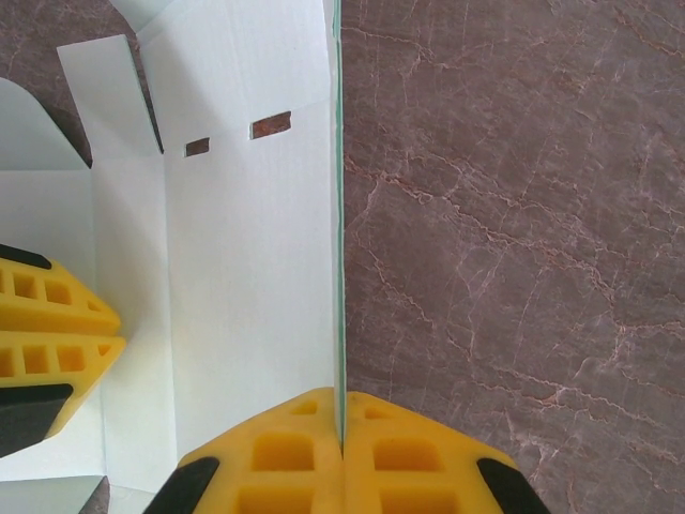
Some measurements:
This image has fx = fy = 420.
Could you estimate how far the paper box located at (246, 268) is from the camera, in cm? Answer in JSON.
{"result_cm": 15.0}

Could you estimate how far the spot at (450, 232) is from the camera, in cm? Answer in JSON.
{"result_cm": 20.2}

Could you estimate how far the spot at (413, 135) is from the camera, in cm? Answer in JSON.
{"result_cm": 19.9}

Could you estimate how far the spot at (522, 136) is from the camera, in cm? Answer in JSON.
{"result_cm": 20.4}

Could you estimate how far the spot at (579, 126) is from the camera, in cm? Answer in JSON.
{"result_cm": 20.6}

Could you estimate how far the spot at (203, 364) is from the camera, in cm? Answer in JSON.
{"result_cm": 16.7}

